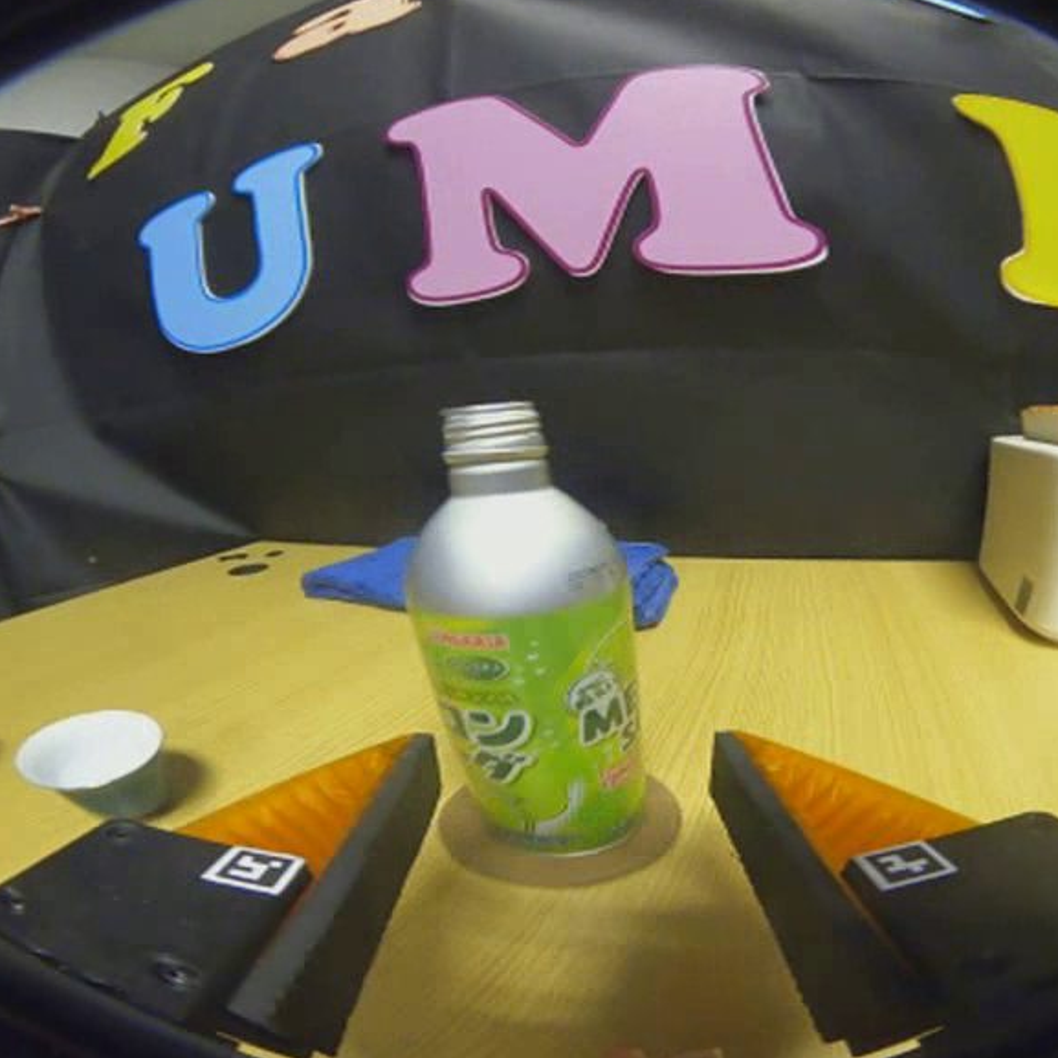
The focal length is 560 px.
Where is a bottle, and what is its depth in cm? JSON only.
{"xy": [527, 646], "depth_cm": 14.1}
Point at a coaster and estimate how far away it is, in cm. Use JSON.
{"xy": [475, 846], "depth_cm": 18.6}
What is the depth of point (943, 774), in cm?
19.3
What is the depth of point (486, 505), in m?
0.143
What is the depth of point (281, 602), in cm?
48.2
